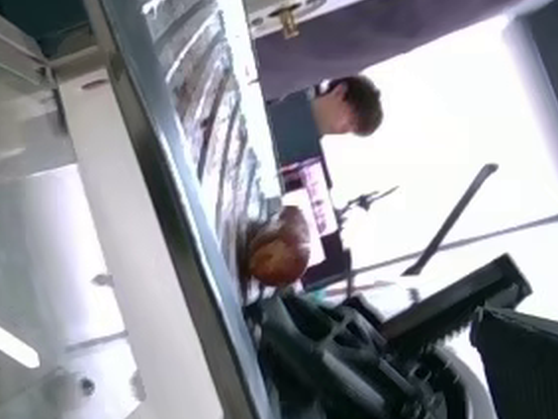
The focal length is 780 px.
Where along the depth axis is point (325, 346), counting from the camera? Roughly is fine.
0.19m from the camera.

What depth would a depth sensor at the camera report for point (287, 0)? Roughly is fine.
0.35m from the camera.

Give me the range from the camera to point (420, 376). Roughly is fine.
About 0.24m from the camera.

